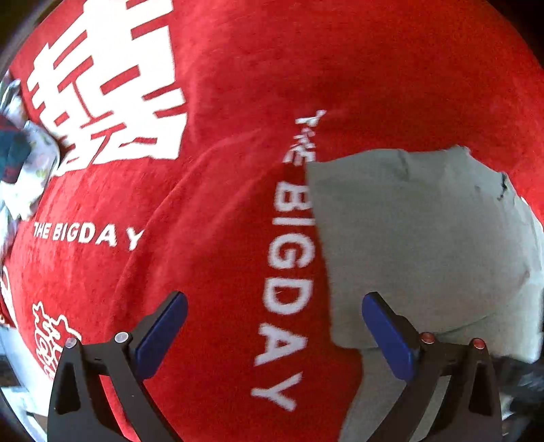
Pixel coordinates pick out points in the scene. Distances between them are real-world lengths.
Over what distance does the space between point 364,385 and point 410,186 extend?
6.93 inches

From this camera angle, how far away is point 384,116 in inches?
6.89

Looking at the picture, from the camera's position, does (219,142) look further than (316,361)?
Yes

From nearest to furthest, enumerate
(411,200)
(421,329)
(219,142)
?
(421,329)
(411,200)
(219,142)

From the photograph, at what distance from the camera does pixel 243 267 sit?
0.540ft

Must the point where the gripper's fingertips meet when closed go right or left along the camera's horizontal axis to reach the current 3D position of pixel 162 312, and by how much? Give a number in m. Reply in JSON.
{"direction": "left", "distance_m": 0.051}

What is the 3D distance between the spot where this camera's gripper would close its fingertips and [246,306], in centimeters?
3.7

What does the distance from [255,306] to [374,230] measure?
0.358 ft

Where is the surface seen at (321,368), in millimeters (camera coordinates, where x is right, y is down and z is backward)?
(35, 101, -127)

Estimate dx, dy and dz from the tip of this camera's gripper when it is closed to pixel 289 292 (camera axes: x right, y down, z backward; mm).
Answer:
(12, 12, -22)

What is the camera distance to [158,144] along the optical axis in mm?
245

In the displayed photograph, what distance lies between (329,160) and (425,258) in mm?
133

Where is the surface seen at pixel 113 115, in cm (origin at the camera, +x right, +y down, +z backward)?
(-25.0, -18.0, -21.8)

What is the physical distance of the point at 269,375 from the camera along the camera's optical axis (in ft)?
0.422

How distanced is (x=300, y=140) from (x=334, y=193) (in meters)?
0.083

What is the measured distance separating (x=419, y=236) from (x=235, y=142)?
0.217 metres

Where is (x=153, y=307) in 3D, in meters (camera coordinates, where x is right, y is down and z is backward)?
(-0.116, 0.075, -0.170)

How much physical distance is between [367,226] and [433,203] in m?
0.083

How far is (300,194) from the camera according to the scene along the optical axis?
18.3cm

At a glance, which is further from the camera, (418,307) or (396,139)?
(396,139)

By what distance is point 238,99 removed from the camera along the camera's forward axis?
0.196m

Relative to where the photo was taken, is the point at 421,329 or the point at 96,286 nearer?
the point at 421,329

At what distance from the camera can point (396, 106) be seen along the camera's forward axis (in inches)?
6.27

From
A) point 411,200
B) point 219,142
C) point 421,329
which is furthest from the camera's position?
point 219,142

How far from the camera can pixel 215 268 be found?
16.8 cm

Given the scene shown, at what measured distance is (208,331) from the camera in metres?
0.148

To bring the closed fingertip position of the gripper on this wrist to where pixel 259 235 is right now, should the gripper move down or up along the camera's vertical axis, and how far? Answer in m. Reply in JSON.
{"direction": "up", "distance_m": 0.031}
